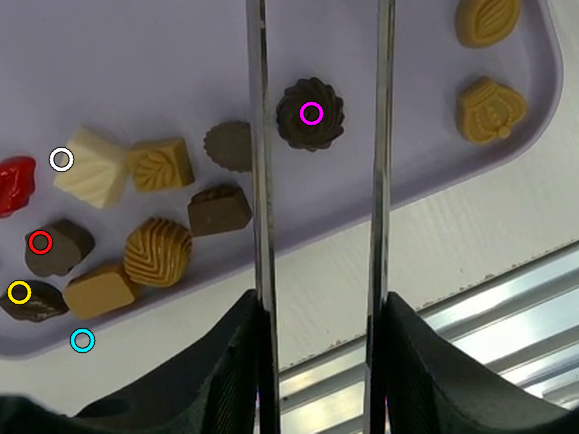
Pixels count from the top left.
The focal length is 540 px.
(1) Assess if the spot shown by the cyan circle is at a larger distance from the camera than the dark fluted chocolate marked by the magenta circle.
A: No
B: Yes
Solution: B
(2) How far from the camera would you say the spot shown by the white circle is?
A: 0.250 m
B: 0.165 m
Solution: A
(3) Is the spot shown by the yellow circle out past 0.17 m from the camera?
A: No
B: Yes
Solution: B
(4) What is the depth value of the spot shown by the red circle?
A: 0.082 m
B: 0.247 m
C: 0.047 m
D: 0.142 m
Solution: B
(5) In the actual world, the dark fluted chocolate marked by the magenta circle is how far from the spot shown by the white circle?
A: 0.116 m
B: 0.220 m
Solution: A
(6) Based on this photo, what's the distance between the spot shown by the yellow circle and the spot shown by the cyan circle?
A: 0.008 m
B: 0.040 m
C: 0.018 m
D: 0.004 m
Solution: B
